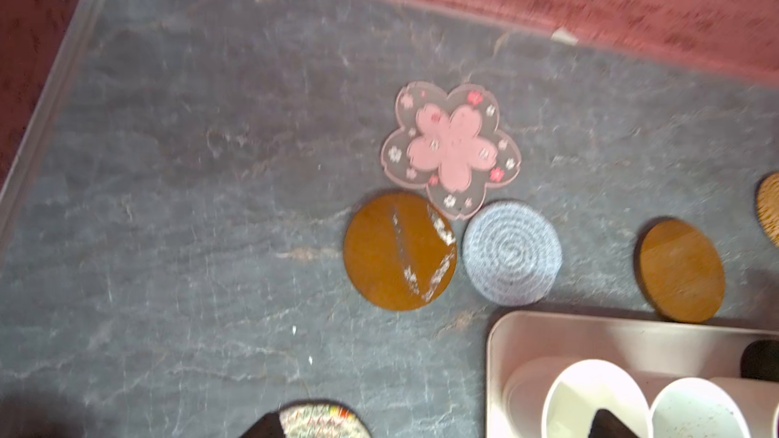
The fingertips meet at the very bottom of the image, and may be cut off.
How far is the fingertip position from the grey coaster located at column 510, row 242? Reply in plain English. Around 27cm, I'd say.
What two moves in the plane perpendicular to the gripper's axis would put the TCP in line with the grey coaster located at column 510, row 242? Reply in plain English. The sideways and vertical offset from the gripper's axis to the grey coaster located at column 510, row 242 is 8cm to the right and 7cm down.
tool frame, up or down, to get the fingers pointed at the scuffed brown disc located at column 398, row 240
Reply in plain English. Shift down.
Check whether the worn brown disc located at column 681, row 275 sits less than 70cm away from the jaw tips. yes
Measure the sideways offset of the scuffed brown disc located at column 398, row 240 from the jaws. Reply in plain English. It's 4cm to the left.
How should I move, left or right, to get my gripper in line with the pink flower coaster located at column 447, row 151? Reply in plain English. Going by the photo, right.
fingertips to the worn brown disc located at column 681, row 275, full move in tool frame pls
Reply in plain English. Go 27cm to the right, 11cm down and 25cm forward.
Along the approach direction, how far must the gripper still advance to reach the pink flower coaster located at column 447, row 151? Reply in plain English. 30cm.
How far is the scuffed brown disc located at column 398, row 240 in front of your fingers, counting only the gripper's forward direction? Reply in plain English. Roughly 23cm.
